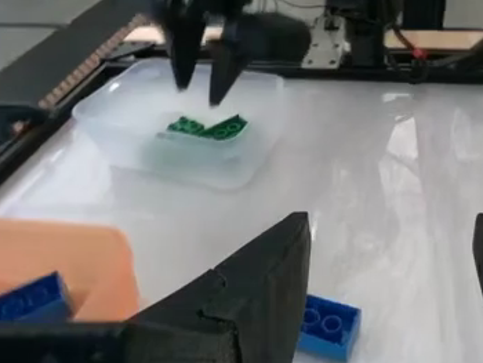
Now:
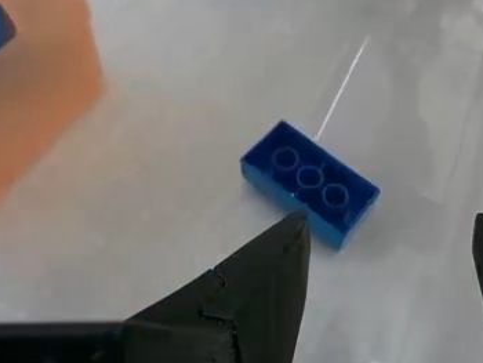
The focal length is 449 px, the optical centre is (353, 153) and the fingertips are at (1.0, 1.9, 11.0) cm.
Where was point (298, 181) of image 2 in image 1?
[303, 322]
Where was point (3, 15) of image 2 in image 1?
[60, 279]
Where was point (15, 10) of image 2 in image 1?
[67, 272]
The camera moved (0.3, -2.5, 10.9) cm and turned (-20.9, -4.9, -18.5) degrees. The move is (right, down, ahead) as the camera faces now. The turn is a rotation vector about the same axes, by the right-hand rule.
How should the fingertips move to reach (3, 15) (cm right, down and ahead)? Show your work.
In image 1: (60, 279)
Lens distortion: small
Without the rotation = (60, 279) rotated by (20.9, 4.9, 18.5) degrees = (113, 24)
Shift in x = 113 − 3 = 110 px
Pixels from centre = 113 − 353 = -240 px
Depth = (focal length × move right − pixels from centre × move ahead) ÷ shift = (449 × 0.3 − (-240) × 10.9) ÷ 110 = (134.7 − (-2616)) ÷ 110 = 2750.7 ÷ 110 = 25.0 cm
Right of the camera ≈ -19.8 cm
Down from the camera ≈ -7.8 cm
Offset = (right, down, depth) − fingertips = (-19.8, -7.8, 25.0) − (1.0, 1.9, 11.0) = (-20.8, -9.7, 14.0) cm
Between the fingers? no
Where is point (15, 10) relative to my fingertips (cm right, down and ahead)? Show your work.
In image 1: (67, 272)
Lens distortion: small
Without the rotation = (67, 272) rotated by (20.9, 4.9, 18.5) degrees = (120, 20)
Shift in x = 120 − 15 = 105 px
Pixels from centre = 120 − 353 = -233 px
Depth = (focal length × move right − pixels from centre × move ahead) ÷ shift = (449 × 0.3 − (-233) × 10.9) ÷ 105 = (134.7 − (-2539.7)) ÷ 105 = 2674.4 ÷ 105 = 25.5 cm
Right of the camera ≈ -19.5 cm
Down from the camera ≈ -8.3 cm
Offset = (right, down, depth) − fingertips = (-19.5, -8.3, 25.5) − (1.0, 1.9, 11.0) = (-20.5, -10.2, 14.5) cm
Between the fingers? no
